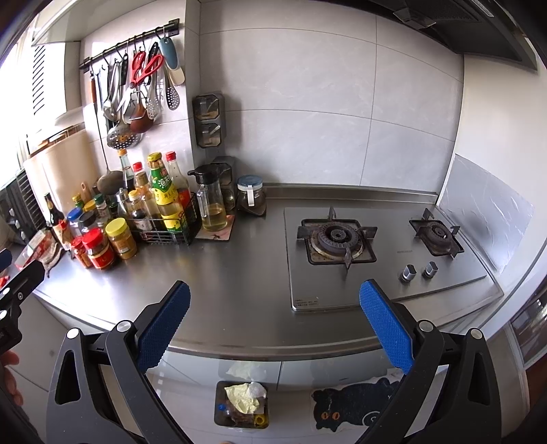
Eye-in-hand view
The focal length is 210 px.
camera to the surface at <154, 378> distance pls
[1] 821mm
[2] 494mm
1
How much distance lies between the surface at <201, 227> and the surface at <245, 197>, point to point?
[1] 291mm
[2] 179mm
2
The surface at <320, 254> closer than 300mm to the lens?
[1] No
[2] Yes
1
